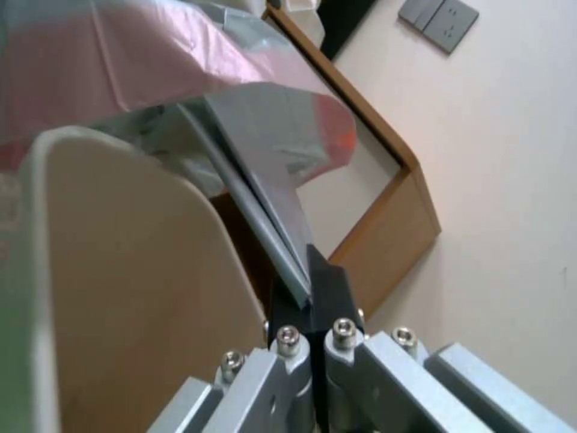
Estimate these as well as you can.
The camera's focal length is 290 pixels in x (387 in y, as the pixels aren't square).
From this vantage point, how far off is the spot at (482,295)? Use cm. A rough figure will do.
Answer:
58 centimetres
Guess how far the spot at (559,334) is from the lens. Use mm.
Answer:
510 millimetres
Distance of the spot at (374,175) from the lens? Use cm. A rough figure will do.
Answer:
40 centimetres
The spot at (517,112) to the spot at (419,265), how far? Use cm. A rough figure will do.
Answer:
31 centimetres
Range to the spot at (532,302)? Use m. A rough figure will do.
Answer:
0.54 metres
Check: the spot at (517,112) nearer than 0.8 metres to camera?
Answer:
yep
